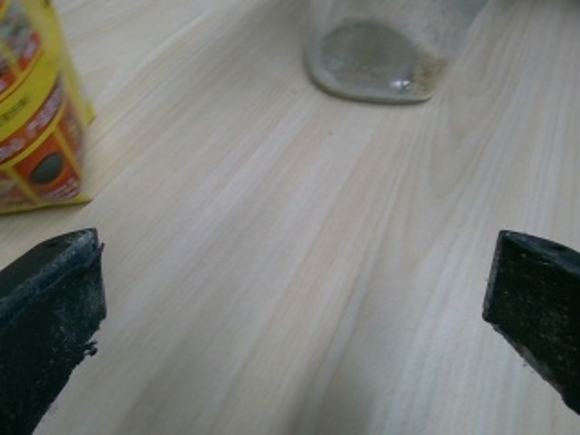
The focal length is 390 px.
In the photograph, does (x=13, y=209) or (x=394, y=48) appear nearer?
(x=13, y=209)

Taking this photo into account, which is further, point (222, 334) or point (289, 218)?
point (289, 218)

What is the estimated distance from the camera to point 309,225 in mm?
158

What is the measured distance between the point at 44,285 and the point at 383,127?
0.169m

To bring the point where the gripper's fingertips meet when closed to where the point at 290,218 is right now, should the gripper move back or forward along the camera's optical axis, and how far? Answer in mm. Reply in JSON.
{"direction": "forward", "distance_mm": 45}

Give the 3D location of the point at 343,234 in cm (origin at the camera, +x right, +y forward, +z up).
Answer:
(2.1, 15.8, -0.7)

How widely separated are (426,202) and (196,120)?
4.31 inches

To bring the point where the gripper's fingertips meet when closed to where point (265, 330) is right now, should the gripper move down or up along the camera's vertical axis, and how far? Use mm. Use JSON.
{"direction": "down", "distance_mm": 31}

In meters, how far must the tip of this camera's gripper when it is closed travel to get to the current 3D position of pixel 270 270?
0.034

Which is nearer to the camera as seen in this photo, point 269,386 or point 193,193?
point 269,386

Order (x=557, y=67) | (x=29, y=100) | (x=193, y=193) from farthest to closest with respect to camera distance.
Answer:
(x=557, y=67), (x=193, y=193), (x=29, y=100)

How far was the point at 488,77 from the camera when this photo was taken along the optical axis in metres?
0.236

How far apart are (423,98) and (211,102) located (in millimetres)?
110

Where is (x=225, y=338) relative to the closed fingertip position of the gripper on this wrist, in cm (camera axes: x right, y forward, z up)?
(-2.2, 1.4, -3.2)

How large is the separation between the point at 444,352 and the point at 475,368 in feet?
0.035

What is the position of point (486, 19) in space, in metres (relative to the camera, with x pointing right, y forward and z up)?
(0.133, 0.277, 0.135)

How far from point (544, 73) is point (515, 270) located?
0.228 metres

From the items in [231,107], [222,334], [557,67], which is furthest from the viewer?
[557,67]

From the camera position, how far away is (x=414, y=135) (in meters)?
0.198

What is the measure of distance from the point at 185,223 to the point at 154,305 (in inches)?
1.34

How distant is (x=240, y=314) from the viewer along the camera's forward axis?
0.439 ft

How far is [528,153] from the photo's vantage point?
0.667ft

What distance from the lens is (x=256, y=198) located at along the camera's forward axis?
16.2cm

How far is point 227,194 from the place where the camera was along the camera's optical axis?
0.526 ft

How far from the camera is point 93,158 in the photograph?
16.0cm

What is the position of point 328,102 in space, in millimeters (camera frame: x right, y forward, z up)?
(19, 202, 58)

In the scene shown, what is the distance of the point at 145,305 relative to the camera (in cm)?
13.0
